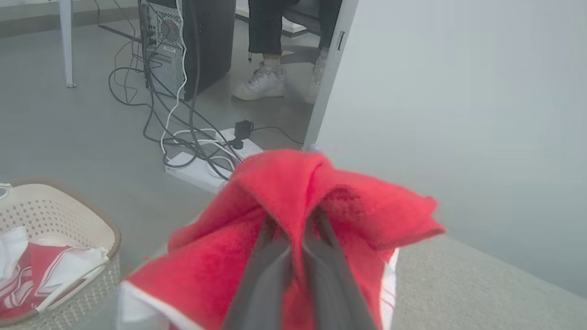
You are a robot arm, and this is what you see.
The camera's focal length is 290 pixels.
**Which would the camera see as farther away: the computer tower near 201,25 or the surface at 243,71?
[A] the surface at 243,71 [B] the computer tower near 201,25**
A

**Depth check: is the surface at 83,87 in front of the surface at 298,60 from the camera's point of view?
[A] Yes [B] No**
A

**Which one is closer up, the surface at 46,17 or the surface at 554,292?
[A] the surface at 46,17 [B] the surface at 554,292**
B

**how far is it the surface at 510,161 to the computer tower near 201,25
[A] 4 ft [B] 3 ft**
A

**the depth at the surface at 510,161?
[A] 19 ft [B] 2 ft [C] 9 ft [D] 4 ft**
B

**How far from the surface at 46,17 is the surface at 298,60?
[A] 5 ft [B] 8 ft [C] 3 ft**
A

